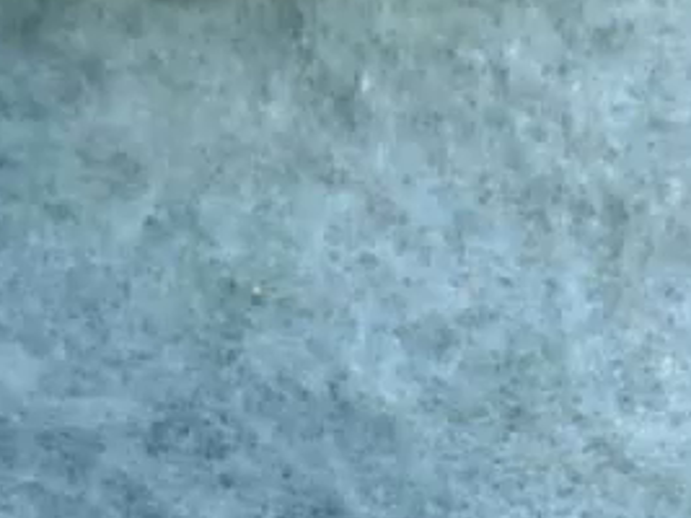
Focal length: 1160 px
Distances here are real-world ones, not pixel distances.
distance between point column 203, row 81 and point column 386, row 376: 0.04 m
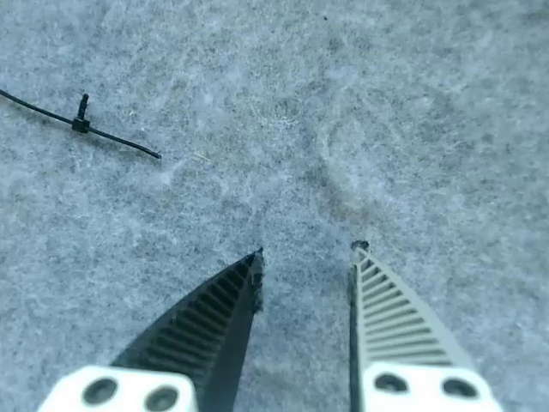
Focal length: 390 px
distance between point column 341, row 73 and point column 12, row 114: 0.14 m
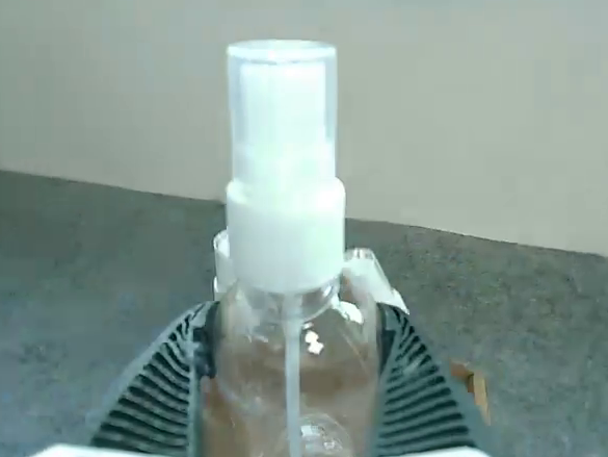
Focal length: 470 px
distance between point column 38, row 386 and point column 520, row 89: 0.37 m
